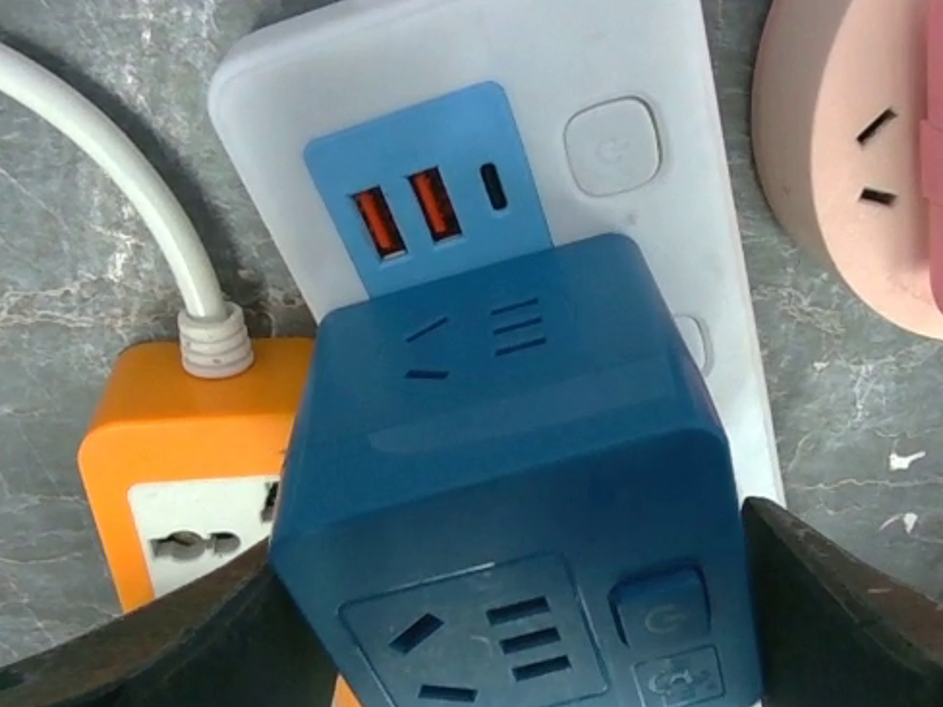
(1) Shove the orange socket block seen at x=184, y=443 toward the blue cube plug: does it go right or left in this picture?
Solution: right
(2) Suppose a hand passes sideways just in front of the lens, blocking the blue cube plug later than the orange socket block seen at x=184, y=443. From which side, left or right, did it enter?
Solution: left
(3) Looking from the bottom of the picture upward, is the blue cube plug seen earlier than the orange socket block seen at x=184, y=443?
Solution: yes
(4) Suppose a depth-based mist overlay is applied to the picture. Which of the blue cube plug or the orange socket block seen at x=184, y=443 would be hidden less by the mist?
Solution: the blue cube plug
